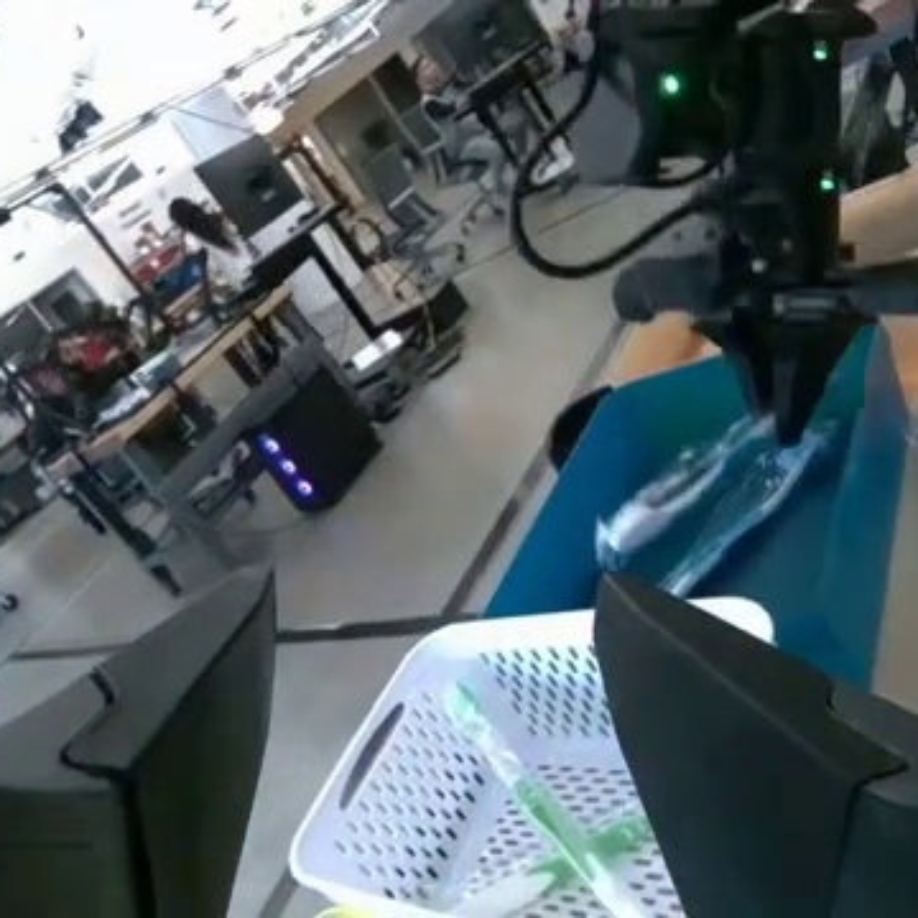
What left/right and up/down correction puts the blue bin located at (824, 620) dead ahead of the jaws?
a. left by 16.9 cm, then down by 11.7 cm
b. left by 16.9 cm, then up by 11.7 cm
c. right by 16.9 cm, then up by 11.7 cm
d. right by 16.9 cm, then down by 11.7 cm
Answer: d
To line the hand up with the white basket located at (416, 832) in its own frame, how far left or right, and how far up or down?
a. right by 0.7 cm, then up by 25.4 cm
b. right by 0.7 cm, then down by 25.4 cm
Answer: b
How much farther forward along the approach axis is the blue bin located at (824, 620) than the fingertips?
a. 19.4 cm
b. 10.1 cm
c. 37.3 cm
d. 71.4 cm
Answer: a
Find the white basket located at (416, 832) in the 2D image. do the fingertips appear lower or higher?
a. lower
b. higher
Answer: b
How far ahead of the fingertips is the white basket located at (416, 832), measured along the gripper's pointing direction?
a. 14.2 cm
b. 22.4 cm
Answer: b
